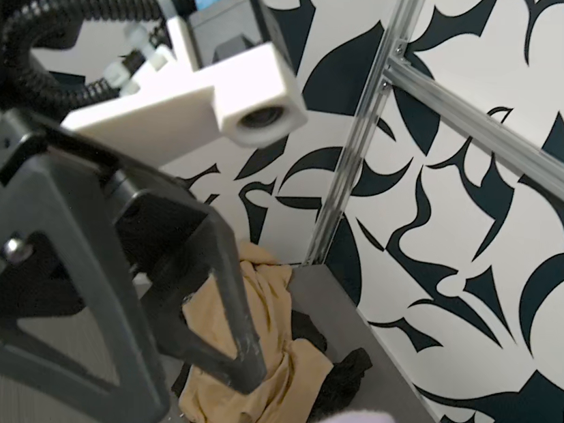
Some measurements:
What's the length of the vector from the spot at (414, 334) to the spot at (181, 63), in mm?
The distance is about 718 mm.
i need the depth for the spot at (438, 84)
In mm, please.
735 mm, roughly.
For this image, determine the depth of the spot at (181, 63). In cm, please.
Roughly 18.0 cm from the viewpoint.
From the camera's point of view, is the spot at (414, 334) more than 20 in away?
yes
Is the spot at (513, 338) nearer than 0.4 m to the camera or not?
no
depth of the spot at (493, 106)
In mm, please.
I'd say 650 mm.
